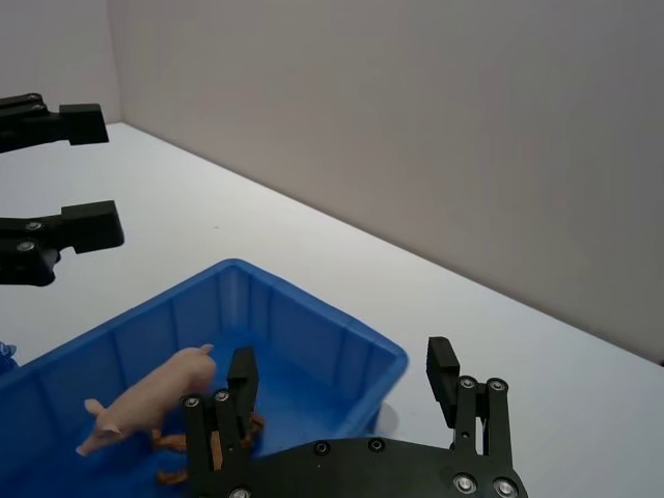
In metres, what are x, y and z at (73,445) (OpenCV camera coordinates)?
(-0.172, 0.131, 0.271)

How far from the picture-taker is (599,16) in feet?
1.122

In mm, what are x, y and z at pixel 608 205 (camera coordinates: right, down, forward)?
(267, -42, 389)

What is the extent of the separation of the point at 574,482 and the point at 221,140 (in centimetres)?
64.4

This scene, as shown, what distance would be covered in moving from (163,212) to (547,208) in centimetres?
47.9

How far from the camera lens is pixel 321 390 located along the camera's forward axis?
1.097 feet

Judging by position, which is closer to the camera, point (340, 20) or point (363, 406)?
point (363, 406)

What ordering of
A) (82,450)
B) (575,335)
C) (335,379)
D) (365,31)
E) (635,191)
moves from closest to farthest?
1. (82,450)
2. (335,379)
3. (635,191)
4. (575,335)
5. (365,31)

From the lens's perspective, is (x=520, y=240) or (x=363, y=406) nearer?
(x=363, y=406)

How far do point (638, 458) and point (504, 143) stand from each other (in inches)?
11.82

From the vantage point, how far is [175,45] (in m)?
0.670

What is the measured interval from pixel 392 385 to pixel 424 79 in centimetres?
33.8

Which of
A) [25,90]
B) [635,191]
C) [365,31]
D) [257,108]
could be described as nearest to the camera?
[635,191]

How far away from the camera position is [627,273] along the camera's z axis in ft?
1.315

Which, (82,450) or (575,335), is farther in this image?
(575,335)

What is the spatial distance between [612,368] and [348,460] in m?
0.401

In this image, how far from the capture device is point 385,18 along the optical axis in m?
0.449

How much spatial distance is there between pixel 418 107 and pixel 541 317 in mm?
274

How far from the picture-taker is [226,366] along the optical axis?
1.131ft

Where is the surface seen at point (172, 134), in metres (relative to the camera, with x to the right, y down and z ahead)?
(-0.297, -0.218, 0.768)

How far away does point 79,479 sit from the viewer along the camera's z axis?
0.255 m

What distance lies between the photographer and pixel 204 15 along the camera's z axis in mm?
605

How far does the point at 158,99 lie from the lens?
75.6cm
